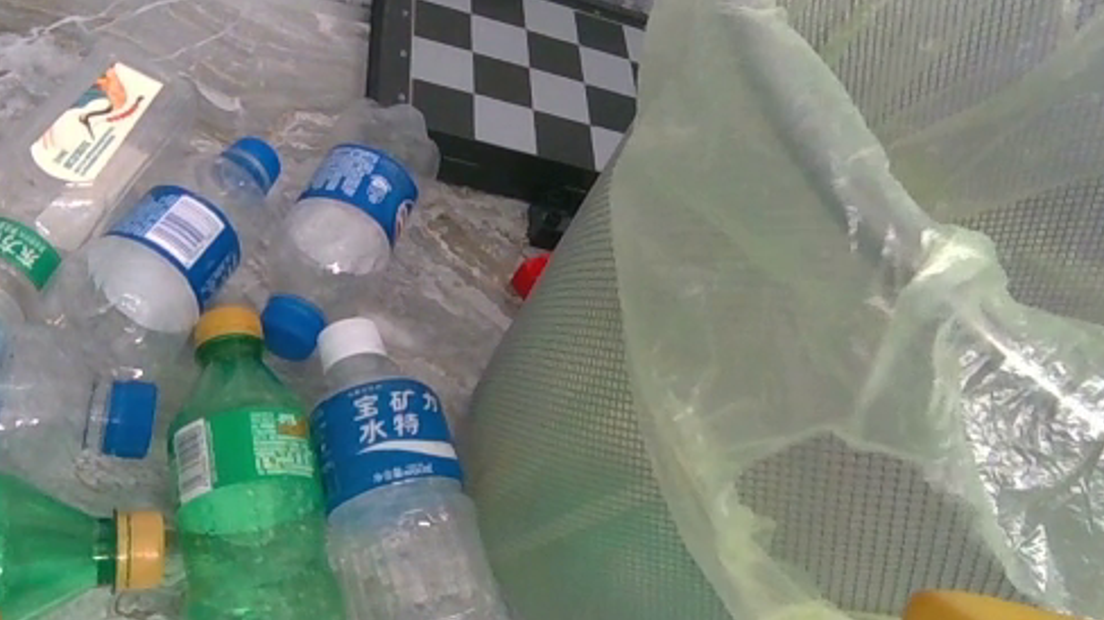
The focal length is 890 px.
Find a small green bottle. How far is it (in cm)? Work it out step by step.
Position in the image: (240, 517)
Edges: (177, 505), (320, 482)
Span in the image = √((320 - 177)² + (505 - 482)²) = 145 px
Real span ≈ 5.6 cm
Distance from the camera = focal length × real span / span in the image = 890 × 5.6 / 145 = 34.4 cm
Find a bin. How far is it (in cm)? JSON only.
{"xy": [605, 403], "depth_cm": 29.8}
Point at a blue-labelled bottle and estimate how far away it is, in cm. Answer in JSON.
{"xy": [390, 494], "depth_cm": 36.1}
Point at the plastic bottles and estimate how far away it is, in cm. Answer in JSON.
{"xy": [249, 449], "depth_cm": 34.8}
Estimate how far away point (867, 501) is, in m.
0.218
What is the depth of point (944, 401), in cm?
16.1
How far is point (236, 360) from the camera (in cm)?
39.1
